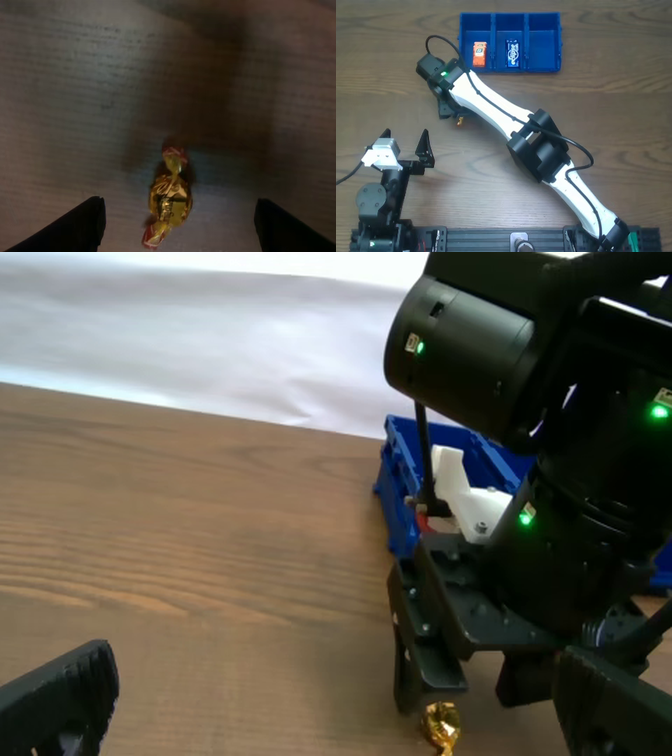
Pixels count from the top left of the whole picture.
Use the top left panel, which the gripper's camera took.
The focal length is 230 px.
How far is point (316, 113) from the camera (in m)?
0.103
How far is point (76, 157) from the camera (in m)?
0.116
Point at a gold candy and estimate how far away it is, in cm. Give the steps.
Location: (169, 196)
Endpoints: (149, 195), (192, 201)
Span in pixels = √((192 − 149)² + (201 − 195)²) = 43 px
Physical span ≈ 2.1 cm
Depth = focal length × physical span / span in pixels = 230 × 2.1 / 43 = 11.2 cm
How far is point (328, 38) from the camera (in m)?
0.093
